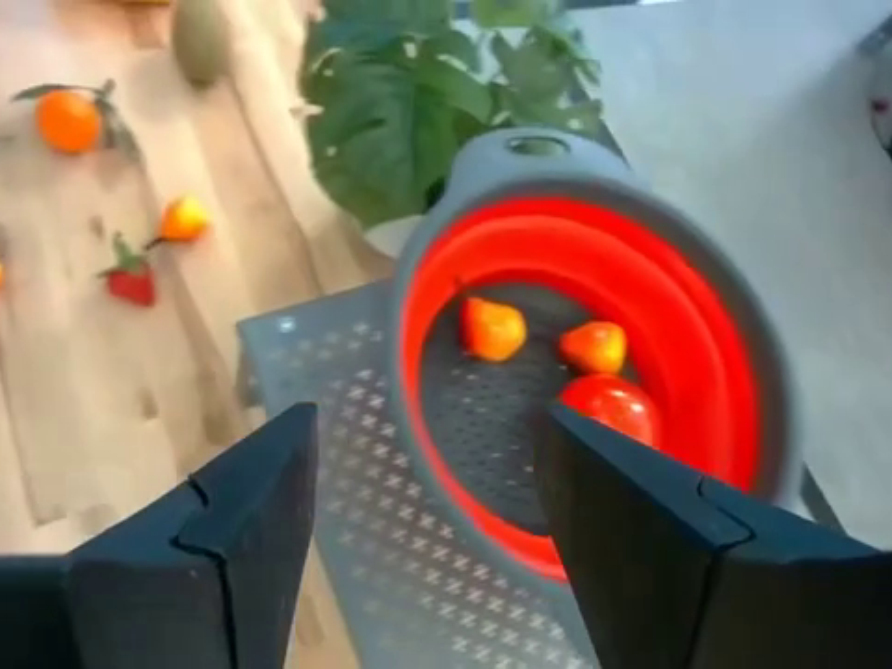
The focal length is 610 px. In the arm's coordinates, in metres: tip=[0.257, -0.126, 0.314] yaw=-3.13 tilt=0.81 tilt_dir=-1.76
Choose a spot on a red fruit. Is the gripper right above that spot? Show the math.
Red fruit: at (601, 396)
Spot straight below the gripper: (300, 560)
Gap right in the picture ≈ 0.128 m
Gap up in the picture ≈ 0.065 m
Picture right, in the arm's axes = (cos(yaw), sin(yaw)) = (cos(-3.13), sin(-3.13)) = (-1.000, -0.012)
Picture up, in the arm's axes = (-sin(yaw), cos(yaw)) = (0.012, -1.000)
Move = gap right × picture right + gap up × picture up = 0.128 × (-1.000, -0.012) + 0.065 × (0.012, -1.000) = (-0.127, -0.067) m
Target = tip + move = (0.257, -0.126) + (-0.127, -0.067) = (0.130, -0.193) m
Length of the move = √((-0.127)² + (-0.067)²) = 0.144 m
Lined up (within 0.02 m)? 0.144 ≥ 0.02, so no
